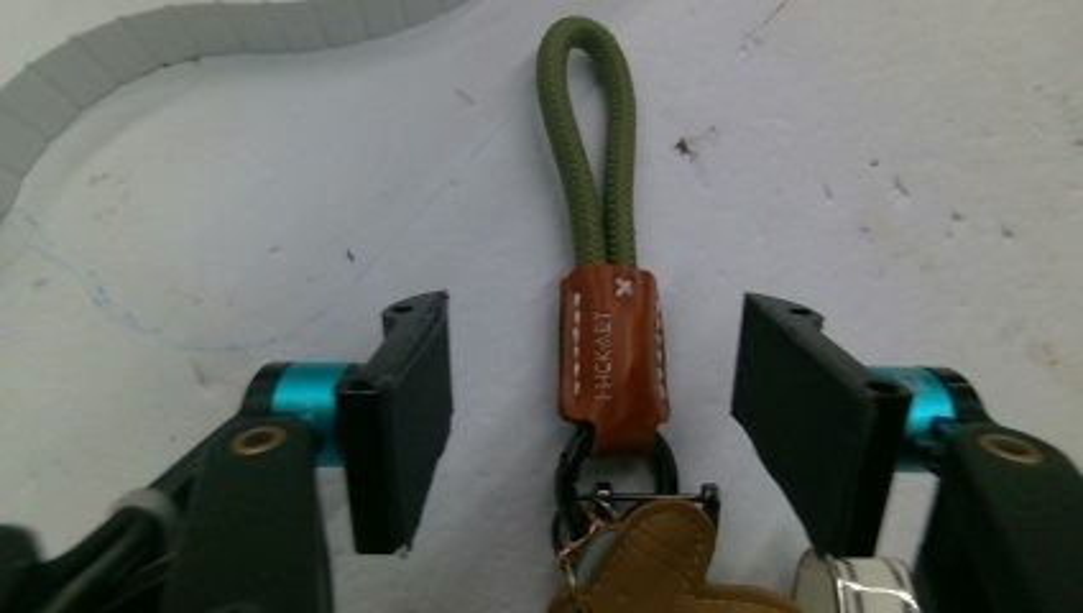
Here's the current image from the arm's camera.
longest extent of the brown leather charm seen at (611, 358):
4 cm
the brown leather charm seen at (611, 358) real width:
2 cm
